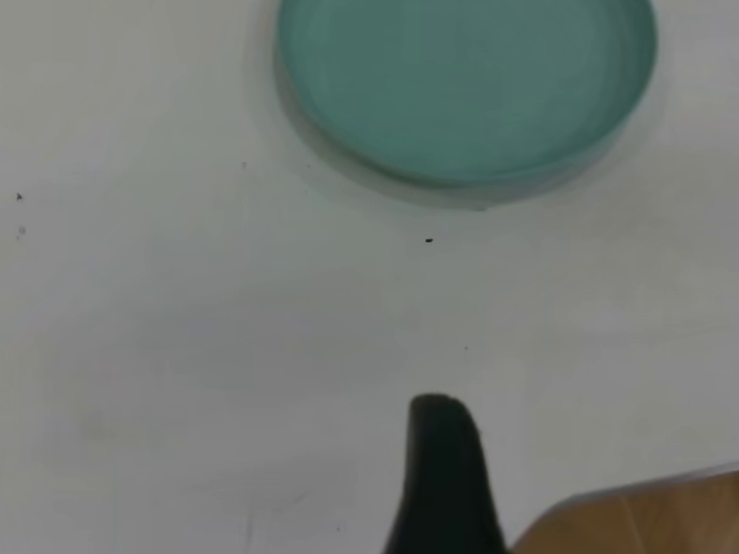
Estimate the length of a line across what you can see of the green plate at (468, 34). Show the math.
Physical size ~ 20.3 cm
Edge pixels: (278, 37), (656, 37)
Apparent size = 656 - 278 = 378 px
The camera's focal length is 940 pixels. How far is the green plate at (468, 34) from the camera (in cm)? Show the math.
Distance = focal length * physical size / apparent size = 940 * 20.3 / 378 = 50.5 cm
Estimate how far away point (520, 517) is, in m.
0.41
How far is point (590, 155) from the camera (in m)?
0.49
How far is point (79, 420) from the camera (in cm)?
44.0
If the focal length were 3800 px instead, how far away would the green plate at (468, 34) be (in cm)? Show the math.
Distance = focal length * physical size / apparent size = 3800 * 20.3 / 378 = 204.1 cm
